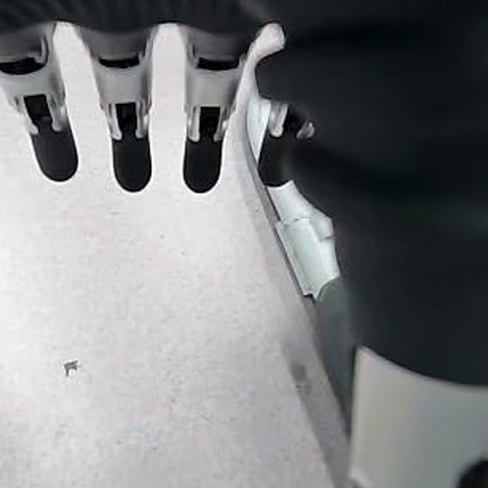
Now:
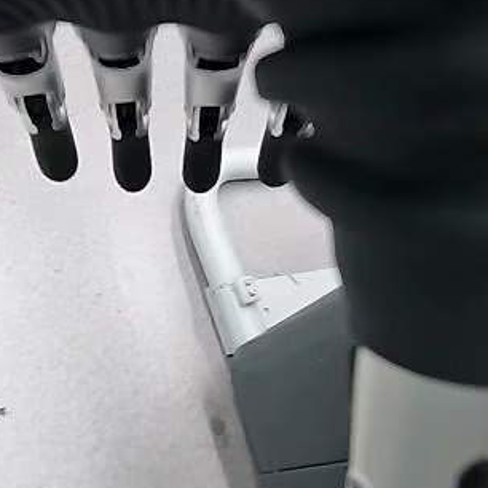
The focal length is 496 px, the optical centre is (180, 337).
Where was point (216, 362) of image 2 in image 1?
[292, 304]
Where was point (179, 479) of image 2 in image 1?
[261, 427]
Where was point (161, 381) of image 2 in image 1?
[235, 325]
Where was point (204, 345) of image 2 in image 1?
[279, 285]
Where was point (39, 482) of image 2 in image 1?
[118, 436]
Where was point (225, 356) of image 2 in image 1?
[302, 296]
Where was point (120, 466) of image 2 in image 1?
[199, 416]
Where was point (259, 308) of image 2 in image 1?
hidden
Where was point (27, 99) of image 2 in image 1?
on the gripper
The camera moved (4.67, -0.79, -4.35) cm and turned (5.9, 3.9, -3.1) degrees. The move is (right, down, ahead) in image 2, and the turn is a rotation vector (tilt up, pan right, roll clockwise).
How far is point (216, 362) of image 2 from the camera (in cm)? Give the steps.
Same point in image 1: (292, 304)
Lens distortion: small
Corrected for the turn = (292, 304) rotated by (-5.9, -3.9, 3.1) degrees = (257, 360)
Parallax in x = 257 - 216 = 41 px
Pixels from centre = 257 - 180 = 77 px
Depth = (focal length · move right - pixels from centre · move ahead) / parallax = (496 · 4.67 - 77 · (-4.35)) / 41 = (2316.32 - (-334.95)) / 41 = 2651.27 / 41 = 64.7 cm
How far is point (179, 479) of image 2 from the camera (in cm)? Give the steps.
Same point in image 1: (261, 427)
Lens distortion: small
Corrected for the turn = (261, 427) rotated by (-5.9, -3.9, 3.1) degrees = (222, 483)
Parallax in x = 222 - 179 = 43 px
Pixels from centre = 222 - 180 = 42 px
Depth = (focal length · move right - pixels from centre · move ahead) / parallax = (496 · 4.67 - 42 · (-4.35)) / 43 = (2316.32 - (-182.7)) / 43 = 2499.02 / 43 = 58.1 cm
